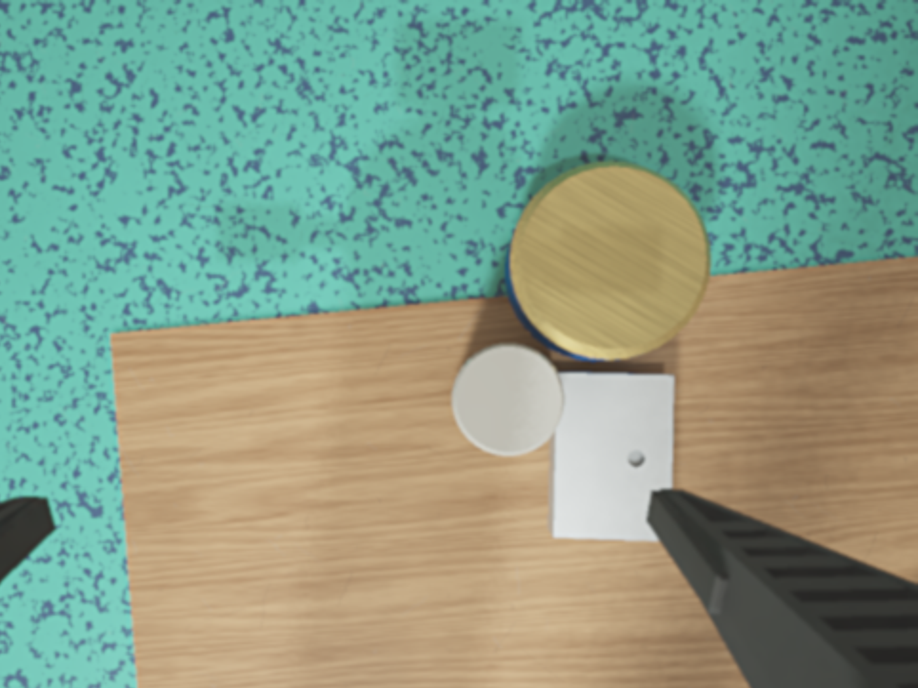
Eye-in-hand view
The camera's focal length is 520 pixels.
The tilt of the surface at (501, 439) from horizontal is 0 degrees.
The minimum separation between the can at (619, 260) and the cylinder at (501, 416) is 0.8 centimetres.
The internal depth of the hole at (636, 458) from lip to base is 0.5 centimetres.
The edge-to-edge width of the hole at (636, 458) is 0.8 centimetres.
